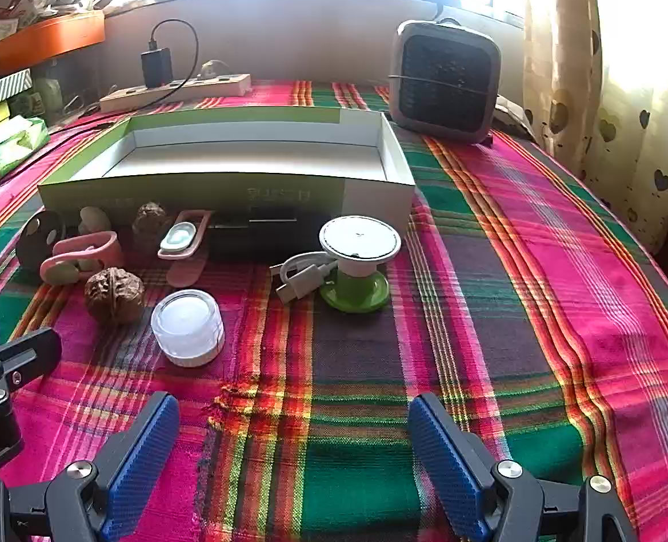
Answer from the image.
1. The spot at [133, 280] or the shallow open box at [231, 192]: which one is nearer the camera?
Closer: the spot at [133, 280]
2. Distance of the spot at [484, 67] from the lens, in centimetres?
Close to 29.6 centimetres.
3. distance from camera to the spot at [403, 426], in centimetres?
11.5 centimetres.
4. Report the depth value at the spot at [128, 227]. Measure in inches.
Roughly 7.6 inches.
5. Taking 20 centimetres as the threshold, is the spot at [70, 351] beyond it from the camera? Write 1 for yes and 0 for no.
0
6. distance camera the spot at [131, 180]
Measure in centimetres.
Approximately 17.2 centimetres.
